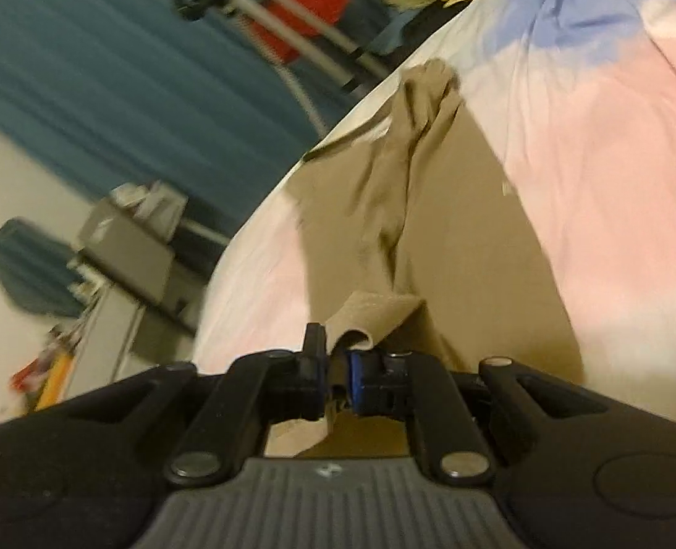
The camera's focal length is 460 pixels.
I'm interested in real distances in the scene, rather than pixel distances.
Measured point to point, pixel column 309, row 143 and pixel column 495, row 211 are 1.53 m apart.
Comparing how far pixel column 284, row 314 and pixel column 309, row 143 are from the camera, the nearer is pixel column 284, row 314.
Of pixel column 495, row 211 and pixel column 89, row 178, nearest the camera position is pixel column 495, row 211.
Pixel column 192, row 255 lies at roughly 2.01 m from the camera.
